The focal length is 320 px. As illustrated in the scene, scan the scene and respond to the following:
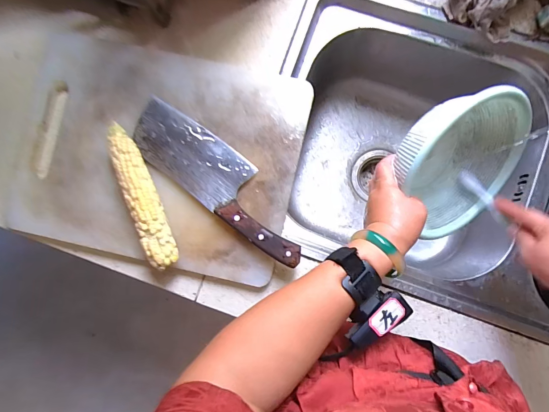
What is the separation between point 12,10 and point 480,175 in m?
0.73

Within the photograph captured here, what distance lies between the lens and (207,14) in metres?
0.50

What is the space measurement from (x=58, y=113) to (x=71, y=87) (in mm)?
48

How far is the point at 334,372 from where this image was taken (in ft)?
0.93

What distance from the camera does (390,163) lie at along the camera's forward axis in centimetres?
38.2

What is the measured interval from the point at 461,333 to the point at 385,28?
459 millimetres

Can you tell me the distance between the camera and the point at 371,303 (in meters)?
0.32

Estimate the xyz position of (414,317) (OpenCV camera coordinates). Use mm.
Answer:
(192, 153, 428)

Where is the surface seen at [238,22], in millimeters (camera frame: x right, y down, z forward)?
(-53, -271, 496)

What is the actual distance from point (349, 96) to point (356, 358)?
0.51 m

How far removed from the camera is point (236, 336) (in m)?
0.26

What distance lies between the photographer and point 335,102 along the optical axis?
655mm

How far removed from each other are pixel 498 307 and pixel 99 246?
22.32 inches

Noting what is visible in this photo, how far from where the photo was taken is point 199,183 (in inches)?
17.36

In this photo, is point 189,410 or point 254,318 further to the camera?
point 254,318

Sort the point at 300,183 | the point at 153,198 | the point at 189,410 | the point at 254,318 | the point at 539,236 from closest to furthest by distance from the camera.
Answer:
the point at 189,410 → the point at 254,318 → the point at 539,236 → the point at 153,198 → the point at 300,183

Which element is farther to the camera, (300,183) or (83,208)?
(300,183)

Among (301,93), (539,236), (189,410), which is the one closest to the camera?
(189,410)

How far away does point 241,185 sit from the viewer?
17.44 inches

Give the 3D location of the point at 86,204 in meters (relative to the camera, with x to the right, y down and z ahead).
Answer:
(-0.264, -0.001, 0.456)

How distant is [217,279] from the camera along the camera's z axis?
450 millimetres

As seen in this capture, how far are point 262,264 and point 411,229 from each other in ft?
0.67

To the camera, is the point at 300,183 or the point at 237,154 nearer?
the point at 237,154
